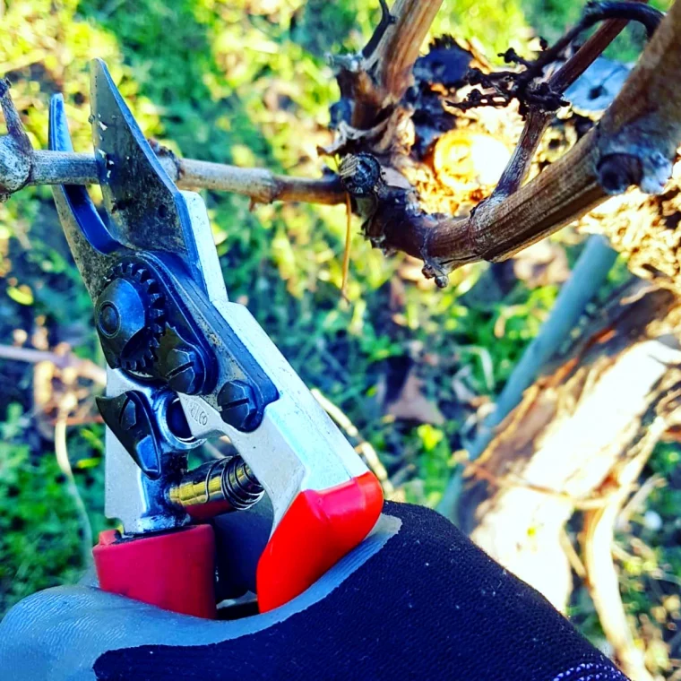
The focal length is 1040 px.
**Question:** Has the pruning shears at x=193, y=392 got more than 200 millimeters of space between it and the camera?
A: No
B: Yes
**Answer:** B

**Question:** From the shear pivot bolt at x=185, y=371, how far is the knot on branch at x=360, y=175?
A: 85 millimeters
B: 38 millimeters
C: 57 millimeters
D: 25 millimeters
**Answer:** A

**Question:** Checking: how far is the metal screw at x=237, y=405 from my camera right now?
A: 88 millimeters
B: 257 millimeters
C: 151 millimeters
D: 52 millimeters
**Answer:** B

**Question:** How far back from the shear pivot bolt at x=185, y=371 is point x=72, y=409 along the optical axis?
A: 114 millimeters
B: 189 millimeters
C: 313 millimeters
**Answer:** B

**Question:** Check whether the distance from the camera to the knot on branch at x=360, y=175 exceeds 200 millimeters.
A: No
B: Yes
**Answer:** B

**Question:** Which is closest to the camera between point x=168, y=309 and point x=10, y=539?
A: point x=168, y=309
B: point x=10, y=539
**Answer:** A

